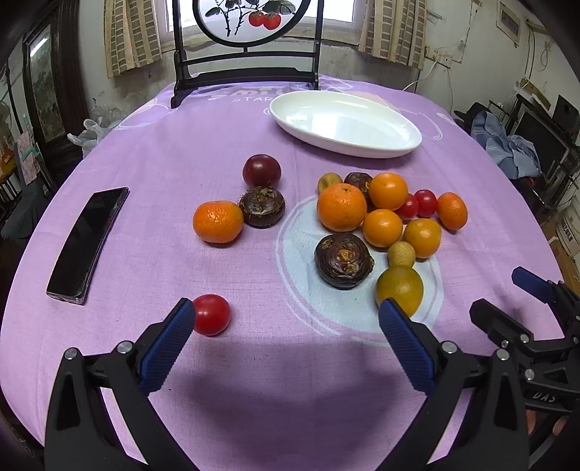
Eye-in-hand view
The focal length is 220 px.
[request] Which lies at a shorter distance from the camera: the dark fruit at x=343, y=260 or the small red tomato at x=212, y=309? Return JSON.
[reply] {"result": "small red tomato"}
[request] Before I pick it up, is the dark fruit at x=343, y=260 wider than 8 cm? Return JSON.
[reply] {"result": false}
